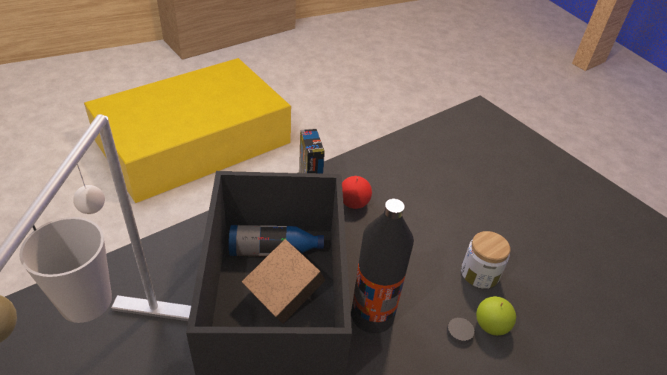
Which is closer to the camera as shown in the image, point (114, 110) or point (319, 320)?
point (319, 320)

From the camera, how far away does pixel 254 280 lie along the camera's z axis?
106.1cm

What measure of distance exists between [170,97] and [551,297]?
6.410ft

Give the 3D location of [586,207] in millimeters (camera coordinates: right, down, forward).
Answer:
(635, 50, 1370)

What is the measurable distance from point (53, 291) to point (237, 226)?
56.0 centimetres

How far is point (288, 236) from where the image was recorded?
1.146 meters

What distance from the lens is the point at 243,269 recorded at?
1.154m

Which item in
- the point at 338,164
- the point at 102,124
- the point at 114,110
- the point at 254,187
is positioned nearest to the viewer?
the point at 102,124

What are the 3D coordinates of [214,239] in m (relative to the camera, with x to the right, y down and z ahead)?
(-0.229, 0.099, 1.045)

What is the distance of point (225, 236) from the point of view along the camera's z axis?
3.997ft

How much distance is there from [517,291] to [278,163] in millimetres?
1608

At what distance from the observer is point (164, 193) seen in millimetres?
2396

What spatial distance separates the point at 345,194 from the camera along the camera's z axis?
50.01 inches

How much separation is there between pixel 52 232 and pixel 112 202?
5.915 ft

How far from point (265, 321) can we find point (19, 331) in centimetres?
45.6

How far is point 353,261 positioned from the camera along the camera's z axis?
119.3 centimetres

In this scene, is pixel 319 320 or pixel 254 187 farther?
pixel 254 187

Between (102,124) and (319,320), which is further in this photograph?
(319,320)

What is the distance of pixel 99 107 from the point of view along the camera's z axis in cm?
244.0

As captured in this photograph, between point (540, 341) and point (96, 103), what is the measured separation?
2.141 m

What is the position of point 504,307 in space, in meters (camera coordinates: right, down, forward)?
(0.328, 0.231, 1.048)

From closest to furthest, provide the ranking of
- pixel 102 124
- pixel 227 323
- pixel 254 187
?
pixel 102 124
pixel 227 323
pixel 254 187

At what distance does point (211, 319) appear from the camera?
3.388 ft
